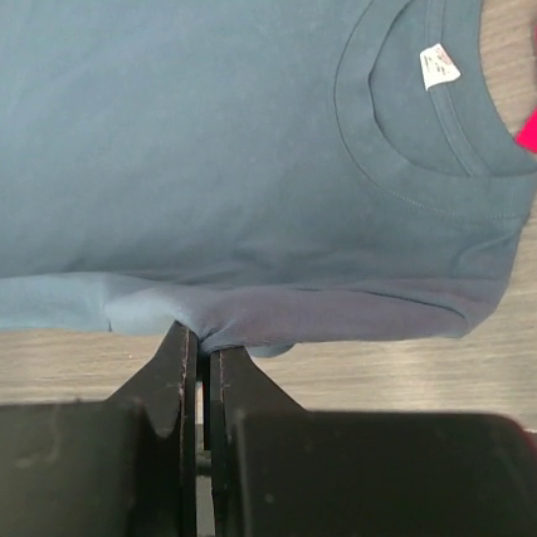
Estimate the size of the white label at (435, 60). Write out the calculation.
Real size ≈ 2.5 cm
Endpoints: (431, 46), (443, 82)
Size in pixels = √((443 - 431)² + (82 - 46)²) = 38 px
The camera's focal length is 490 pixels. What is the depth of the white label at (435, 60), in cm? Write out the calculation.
Distance = focal length · real size / size in pixels = 490 · 2.5 / 38 = 32.2 cm
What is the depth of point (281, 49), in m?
0.368
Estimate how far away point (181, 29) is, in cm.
41.3
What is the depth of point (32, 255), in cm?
49.9
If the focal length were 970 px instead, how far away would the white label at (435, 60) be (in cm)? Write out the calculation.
Distance = focal length · real size / size in pixels = 970 · 2.5 / 38 = 63.8 cm
